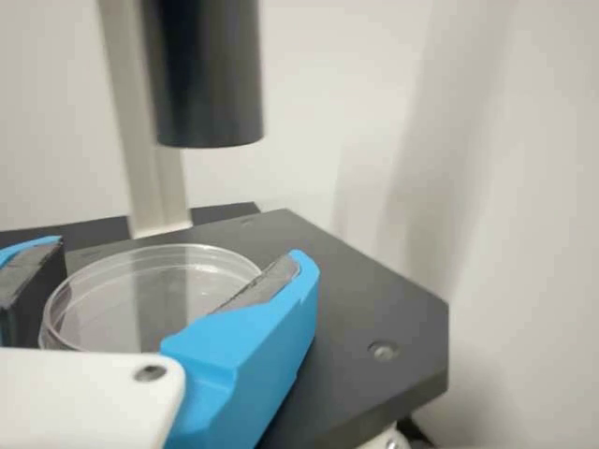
closest to cam between the spot at pixel [88, 170] and the spot at pixel [123, 79]?
the spot at pixel [123, 79]
Distance of the spot at pixel [504, 408] from the lens, in cm? Don't use digits.
thirty-six centimetres
Tell me how far into the scene the spot at pixel [460, 432] sits, measured from the camera. Report lengths in cm. Don't use digits.
forty-one centimetres
depth of the spot at pixel [547, 21]
Report lengths in cm. Don't use digits.
twenty-six centimetres
In this photo, does the spot at pixel [77, 131] lie less than 120 centimetres from the point the shot was taken from? Reply YES or NO.
YES
What's the range from the camera to the spot at pixel [70, 71], in cm? Don't use digits.
sixty-three centimetres
